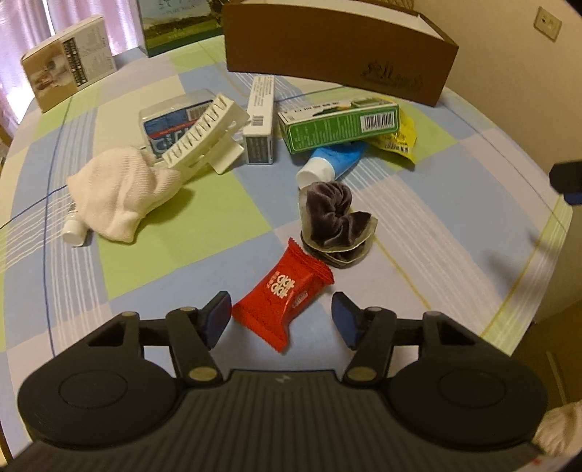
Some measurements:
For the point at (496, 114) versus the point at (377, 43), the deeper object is the point at (496, 114).
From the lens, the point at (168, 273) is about 0.197m away.
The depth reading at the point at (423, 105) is 0.357m.
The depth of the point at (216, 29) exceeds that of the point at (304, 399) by 0.423m.
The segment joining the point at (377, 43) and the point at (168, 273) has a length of 0.379m.
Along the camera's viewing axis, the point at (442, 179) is 0.265m out.
